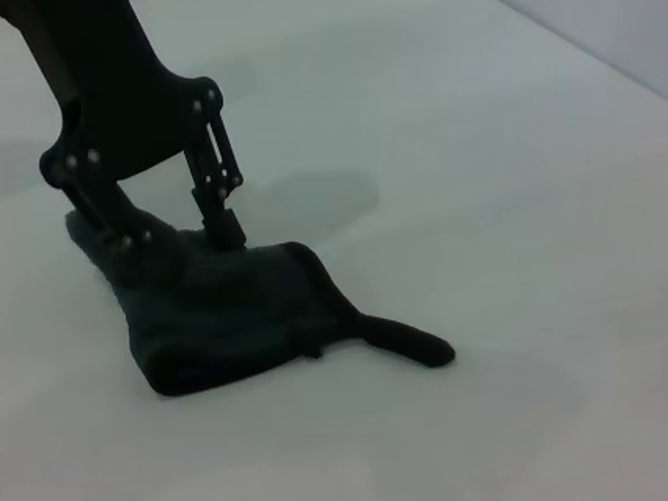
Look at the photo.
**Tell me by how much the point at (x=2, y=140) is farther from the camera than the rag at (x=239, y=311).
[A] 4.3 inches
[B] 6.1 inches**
[B] 6.1 inches

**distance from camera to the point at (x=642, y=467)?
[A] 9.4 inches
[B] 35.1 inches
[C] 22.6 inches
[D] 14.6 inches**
[D] 14.6 inches

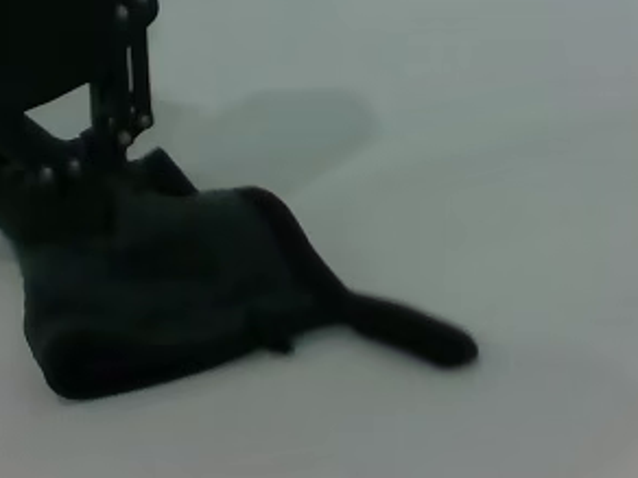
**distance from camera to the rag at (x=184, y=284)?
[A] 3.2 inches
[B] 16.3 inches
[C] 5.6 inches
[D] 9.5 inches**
[B] 16.3 inches

